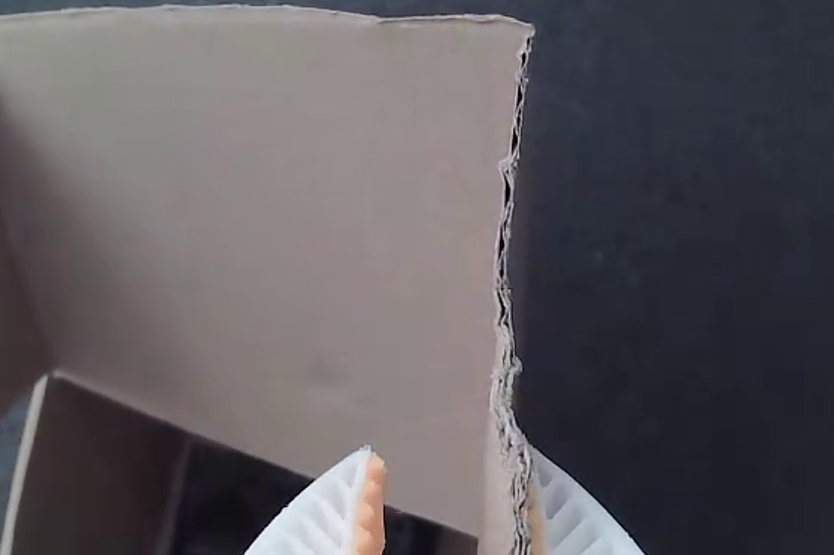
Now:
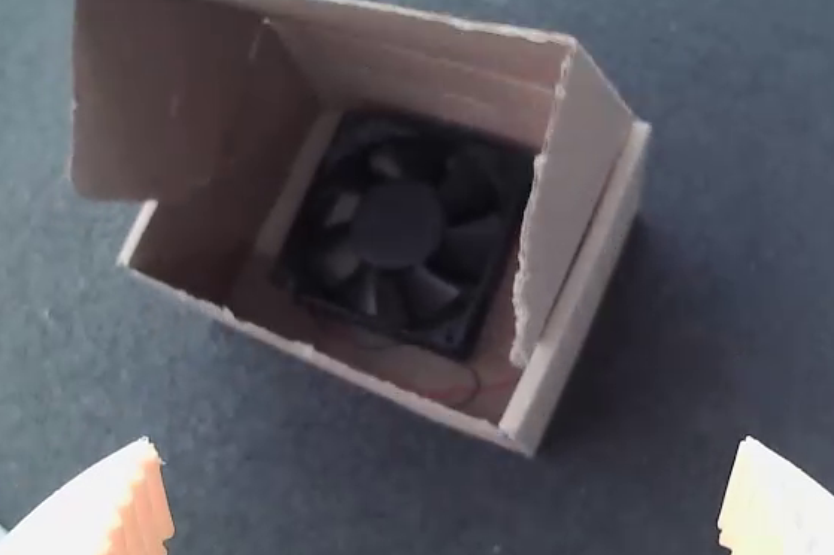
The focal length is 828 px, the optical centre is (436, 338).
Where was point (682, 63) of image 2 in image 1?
[624, 315]
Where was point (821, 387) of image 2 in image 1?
out of view
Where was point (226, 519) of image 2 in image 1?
out of view
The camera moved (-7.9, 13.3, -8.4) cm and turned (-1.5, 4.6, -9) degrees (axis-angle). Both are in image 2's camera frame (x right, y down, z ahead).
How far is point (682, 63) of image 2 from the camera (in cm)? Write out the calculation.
Match in image 1: (624, 315)
Lens distortion: too large to triangulate
Estimated depth ≈ 37.9 cm
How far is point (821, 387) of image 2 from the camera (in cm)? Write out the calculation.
Match in image 1: out of view, so can't triangulate
Estimated depth ≈ 33.2 cm
